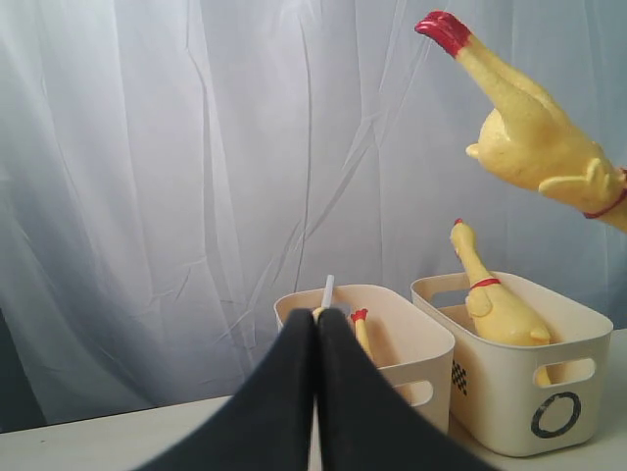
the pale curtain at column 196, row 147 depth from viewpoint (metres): 0.771
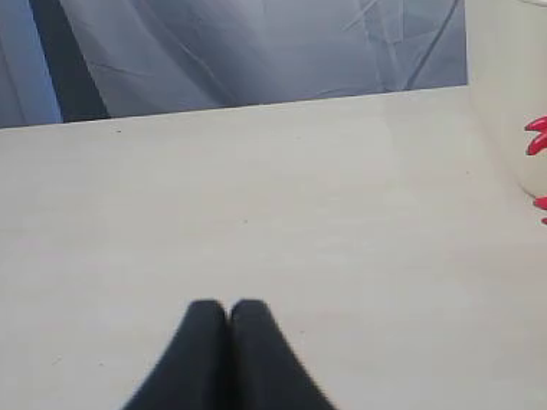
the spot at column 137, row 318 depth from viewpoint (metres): 0.433
